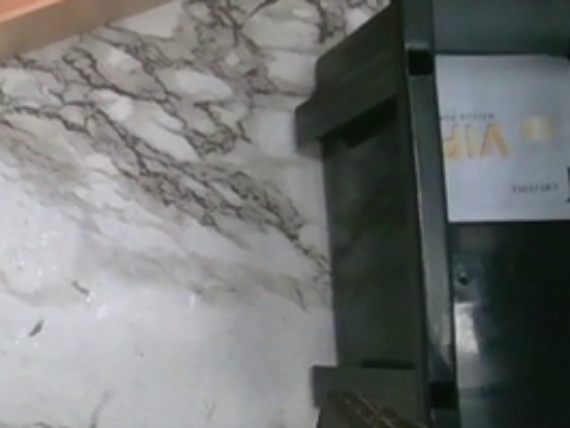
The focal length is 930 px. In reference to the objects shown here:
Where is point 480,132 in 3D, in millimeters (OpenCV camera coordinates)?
(67, -28, 353)

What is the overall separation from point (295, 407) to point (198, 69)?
0.397ft

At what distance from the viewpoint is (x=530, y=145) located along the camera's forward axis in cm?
36.0

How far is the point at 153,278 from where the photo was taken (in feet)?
1.024

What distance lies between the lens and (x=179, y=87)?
0.325m

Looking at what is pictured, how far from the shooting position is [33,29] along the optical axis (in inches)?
11.25

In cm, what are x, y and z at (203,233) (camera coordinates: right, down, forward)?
(-2.9, 0.7, 32.1)

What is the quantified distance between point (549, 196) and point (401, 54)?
11.7 cm

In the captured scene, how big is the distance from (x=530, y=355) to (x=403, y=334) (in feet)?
0.329

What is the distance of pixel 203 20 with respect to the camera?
0.332 m

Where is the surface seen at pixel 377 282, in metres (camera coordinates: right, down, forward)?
(0.027, 0.021, 0.294)

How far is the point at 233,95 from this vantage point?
13.07 inches

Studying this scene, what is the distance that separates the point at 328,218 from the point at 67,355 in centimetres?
10.3

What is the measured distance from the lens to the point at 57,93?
1.014 ft

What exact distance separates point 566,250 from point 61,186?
18.8cm

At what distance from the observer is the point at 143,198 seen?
31.5cm

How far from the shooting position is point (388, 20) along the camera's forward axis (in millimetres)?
279
